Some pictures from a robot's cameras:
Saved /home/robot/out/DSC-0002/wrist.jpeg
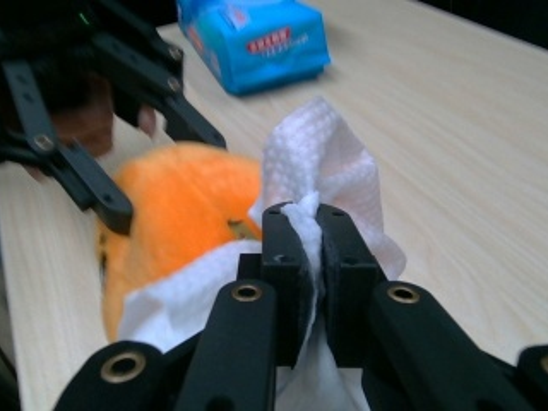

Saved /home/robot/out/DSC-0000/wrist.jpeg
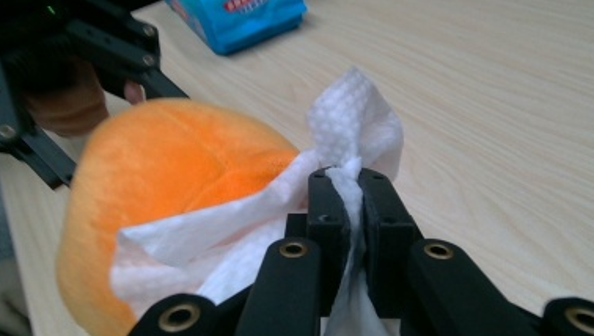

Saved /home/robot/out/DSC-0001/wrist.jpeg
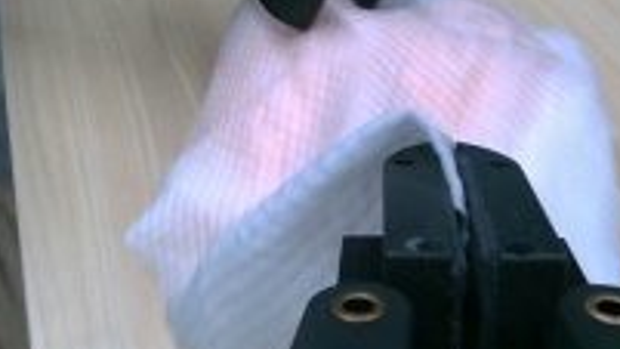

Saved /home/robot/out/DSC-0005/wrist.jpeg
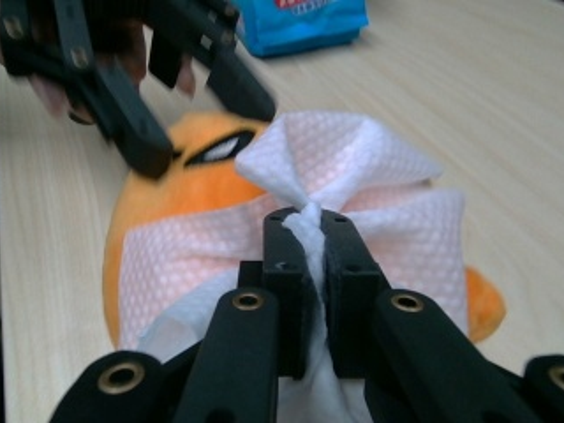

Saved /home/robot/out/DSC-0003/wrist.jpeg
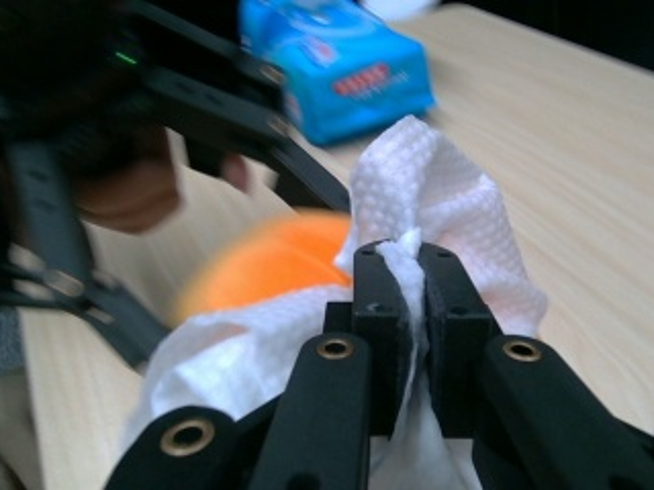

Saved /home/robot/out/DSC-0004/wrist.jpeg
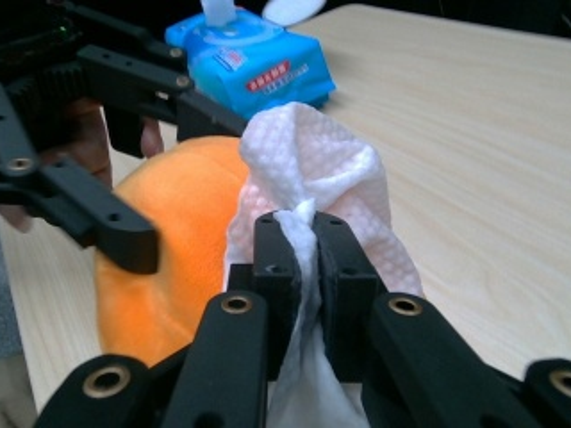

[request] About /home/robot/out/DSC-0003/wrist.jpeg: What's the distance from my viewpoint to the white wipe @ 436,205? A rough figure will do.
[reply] Approximately 131 mm
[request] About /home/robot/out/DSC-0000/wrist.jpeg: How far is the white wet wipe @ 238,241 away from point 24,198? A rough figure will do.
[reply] Approximately 258 mm
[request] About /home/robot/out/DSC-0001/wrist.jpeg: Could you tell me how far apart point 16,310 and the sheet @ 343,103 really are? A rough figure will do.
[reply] Approximately 255 mm
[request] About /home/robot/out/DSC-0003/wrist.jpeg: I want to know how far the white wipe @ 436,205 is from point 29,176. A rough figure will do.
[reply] Approximately 117 mm
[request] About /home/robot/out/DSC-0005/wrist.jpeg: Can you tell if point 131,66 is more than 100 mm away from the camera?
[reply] Yes
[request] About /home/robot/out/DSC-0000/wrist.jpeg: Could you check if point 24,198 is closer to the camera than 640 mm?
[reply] Yes
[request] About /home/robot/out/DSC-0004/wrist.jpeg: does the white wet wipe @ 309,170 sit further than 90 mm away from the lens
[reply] Yes
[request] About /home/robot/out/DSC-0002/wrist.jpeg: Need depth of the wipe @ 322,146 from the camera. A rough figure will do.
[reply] Approximately 128 mm
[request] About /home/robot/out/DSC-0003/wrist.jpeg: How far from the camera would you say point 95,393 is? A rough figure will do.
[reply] Approximately 227 mm
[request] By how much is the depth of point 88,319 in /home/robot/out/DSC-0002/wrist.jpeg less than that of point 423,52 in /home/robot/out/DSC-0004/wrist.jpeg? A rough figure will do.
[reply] 261 mm
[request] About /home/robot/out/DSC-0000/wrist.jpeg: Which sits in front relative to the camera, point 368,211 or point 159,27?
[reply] Point 368,211
